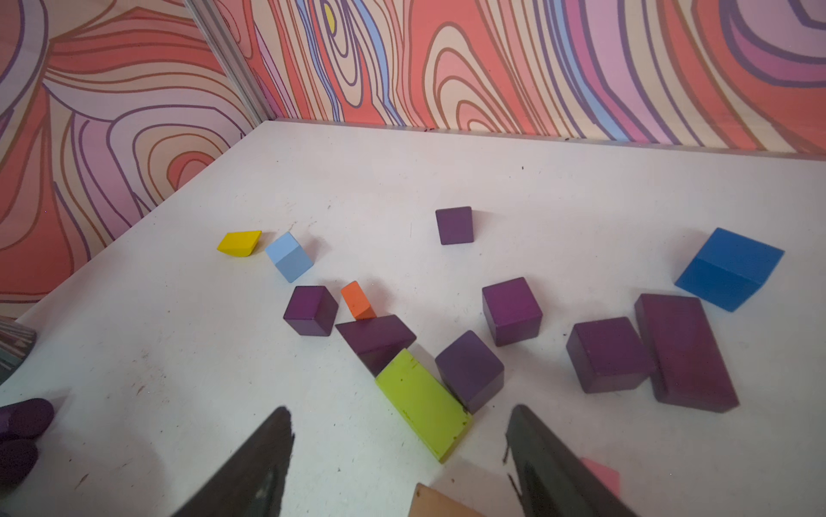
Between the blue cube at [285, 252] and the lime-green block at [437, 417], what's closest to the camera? The lime-green block, by the look of it.
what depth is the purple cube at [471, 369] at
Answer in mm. Depth: 173 mm.
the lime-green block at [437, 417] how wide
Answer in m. About 0.030 m across.
